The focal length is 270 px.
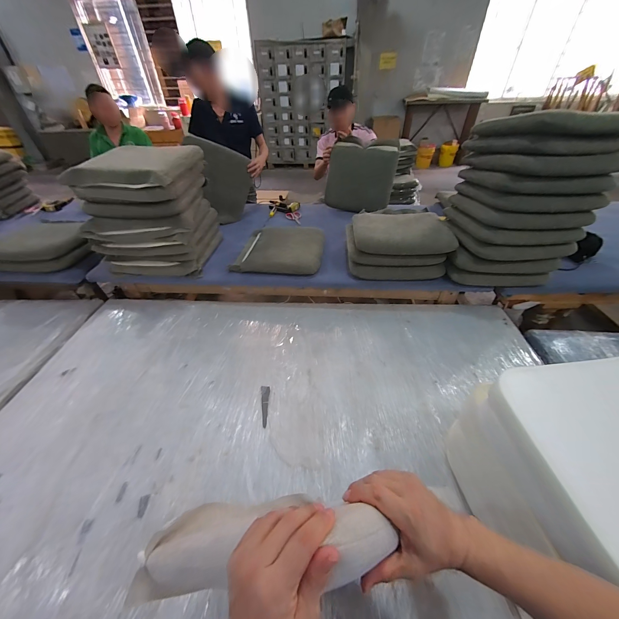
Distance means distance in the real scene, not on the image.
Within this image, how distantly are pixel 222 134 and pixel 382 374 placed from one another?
185.0cm

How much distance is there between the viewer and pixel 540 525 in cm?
47.4

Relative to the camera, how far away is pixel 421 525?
321mm

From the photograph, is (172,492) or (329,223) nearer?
(172,492)

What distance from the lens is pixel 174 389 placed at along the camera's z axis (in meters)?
1.016

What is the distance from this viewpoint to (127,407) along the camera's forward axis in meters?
0.960

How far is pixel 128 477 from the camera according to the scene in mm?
798

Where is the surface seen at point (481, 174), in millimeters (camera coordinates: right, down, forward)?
(720, -564, 1128)

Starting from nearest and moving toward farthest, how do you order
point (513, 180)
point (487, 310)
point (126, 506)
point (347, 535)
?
point (347, 535) → point (126, 506) → point (513, 180) → point (487, 310)

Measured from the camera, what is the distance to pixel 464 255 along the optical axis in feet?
3.876

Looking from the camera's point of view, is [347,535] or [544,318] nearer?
[347,535]

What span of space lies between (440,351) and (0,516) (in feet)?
4.893

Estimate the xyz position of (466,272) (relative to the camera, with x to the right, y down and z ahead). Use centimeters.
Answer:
(70.7, -16.9, 121.5)

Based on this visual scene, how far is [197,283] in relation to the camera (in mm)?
1313

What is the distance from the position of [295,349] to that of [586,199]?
1.227 meters

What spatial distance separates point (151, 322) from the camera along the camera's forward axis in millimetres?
1297

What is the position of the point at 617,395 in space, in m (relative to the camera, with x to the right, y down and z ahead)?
(0.733, 0.205, 0.640)

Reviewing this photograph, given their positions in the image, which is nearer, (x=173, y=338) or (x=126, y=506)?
(x=126, y=506)

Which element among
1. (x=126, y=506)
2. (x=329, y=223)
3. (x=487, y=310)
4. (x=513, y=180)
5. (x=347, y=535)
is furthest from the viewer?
(x=329, y=223)

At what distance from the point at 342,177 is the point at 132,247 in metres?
1.301

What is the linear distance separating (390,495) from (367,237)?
3.508 feet

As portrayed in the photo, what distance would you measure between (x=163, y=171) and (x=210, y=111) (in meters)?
1.010

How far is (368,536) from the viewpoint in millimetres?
296
